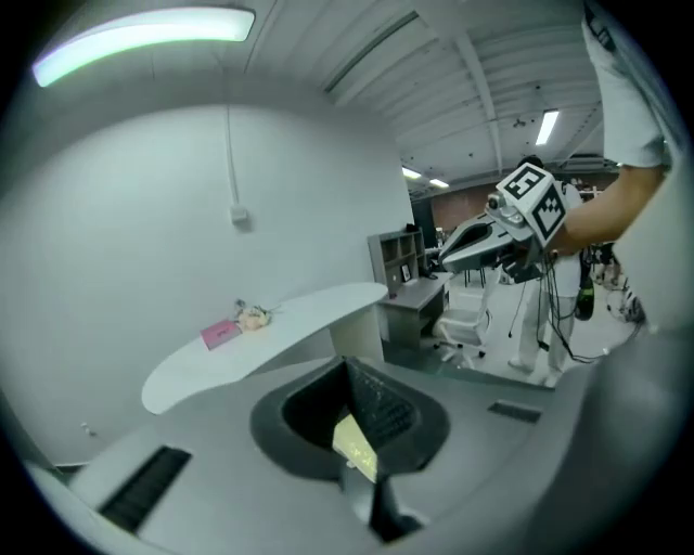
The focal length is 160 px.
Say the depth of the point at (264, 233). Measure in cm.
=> The camera is 91.7 cm from the point at (264, 233).
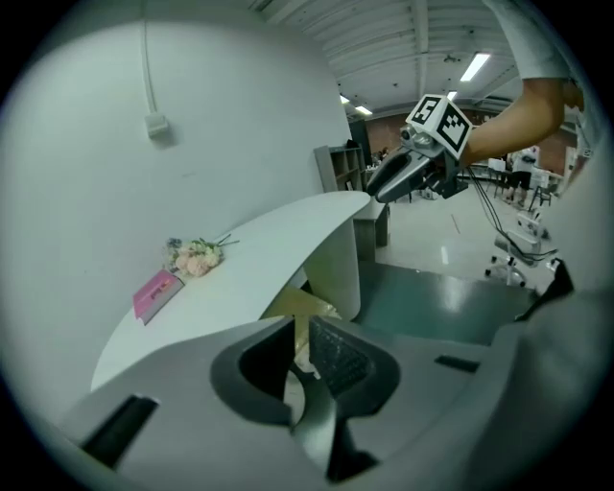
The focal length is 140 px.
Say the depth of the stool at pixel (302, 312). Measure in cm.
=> The camera is 57.0 cm from the stool at pixel (302, 312).
